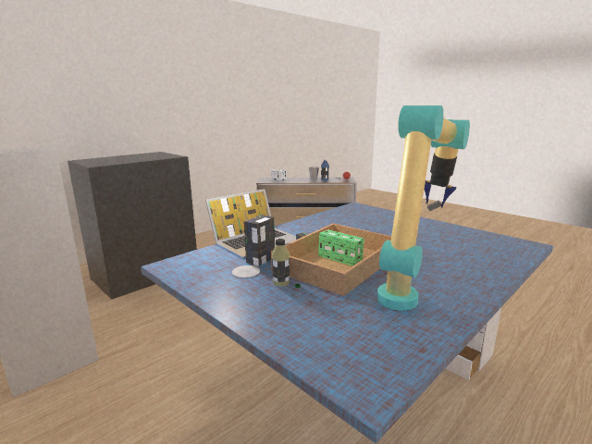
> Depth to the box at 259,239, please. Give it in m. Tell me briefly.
Approximately 1.34 m.
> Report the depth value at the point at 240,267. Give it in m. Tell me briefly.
Estimated at 1.35 m.
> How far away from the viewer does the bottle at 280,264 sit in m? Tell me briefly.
The camera is 1.19 m from the bottle at 280,264.
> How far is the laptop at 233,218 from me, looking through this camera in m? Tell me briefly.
Estimated at 1.63 m.
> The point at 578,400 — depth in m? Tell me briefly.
Estimated at 1.88 m.
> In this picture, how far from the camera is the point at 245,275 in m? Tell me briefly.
About 1.29 m.
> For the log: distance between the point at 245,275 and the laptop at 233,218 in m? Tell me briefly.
It comes to 0.41 m.
